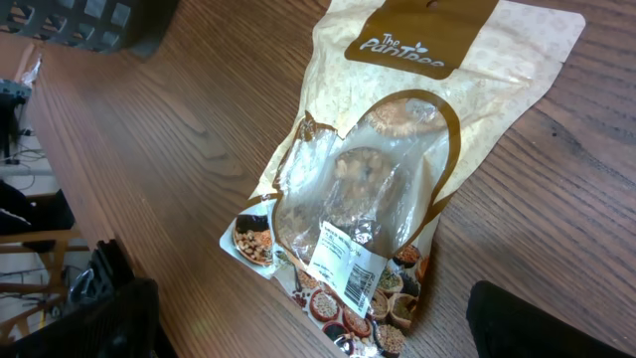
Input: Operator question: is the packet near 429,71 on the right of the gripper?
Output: yes
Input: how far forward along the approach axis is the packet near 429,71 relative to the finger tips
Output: 4.6 inches
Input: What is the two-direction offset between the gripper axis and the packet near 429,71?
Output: 2.5 inches right, then 2.0 inches up
